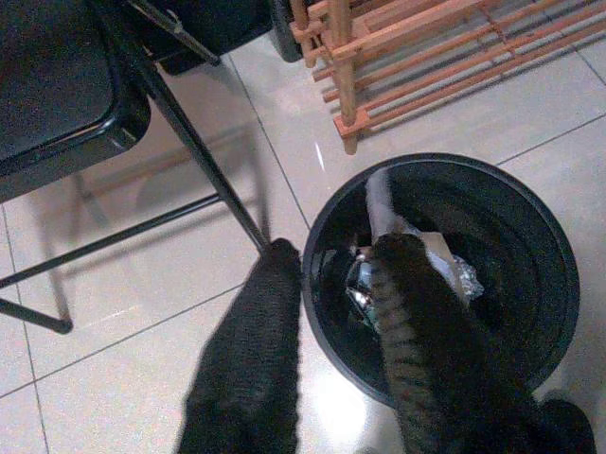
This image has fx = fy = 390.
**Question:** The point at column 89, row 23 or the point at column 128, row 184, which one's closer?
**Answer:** the point at column 89, row 23

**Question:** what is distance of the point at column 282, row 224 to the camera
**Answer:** 67.2cm

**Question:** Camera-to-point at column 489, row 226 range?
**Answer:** 47.0cm

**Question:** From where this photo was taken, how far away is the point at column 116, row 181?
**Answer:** 74.6cm

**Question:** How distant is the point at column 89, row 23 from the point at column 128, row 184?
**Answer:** 41.1cm

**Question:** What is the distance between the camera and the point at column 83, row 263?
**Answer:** 71.6cm

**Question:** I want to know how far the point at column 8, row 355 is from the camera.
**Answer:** 69.8cm

